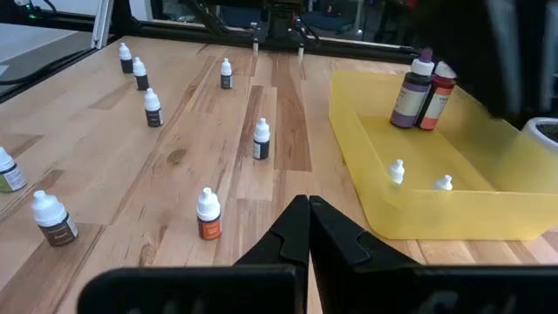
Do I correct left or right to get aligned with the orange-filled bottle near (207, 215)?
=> Easy: left.
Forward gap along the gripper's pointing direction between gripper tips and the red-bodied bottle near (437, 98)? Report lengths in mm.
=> Roughly 312 millimetres.
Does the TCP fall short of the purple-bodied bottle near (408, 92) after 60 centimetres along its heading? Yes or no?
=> No
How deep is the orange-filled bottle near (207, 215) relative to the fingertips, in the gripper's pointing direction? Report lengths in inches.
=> Around 3.9 inches forward.
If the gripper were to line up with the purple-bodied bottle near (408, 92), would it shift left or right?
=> Hmm, right.
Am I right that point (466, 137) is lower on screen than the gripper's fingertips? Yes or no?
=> No.
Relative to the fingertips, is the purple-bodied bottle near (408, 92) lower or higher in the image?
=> The purple-bodied bottle near (408, 92) is higher in the image.
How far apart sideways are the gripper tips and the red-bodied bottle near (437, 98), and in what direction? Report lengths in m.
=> Just about 0.218 metres to the right.
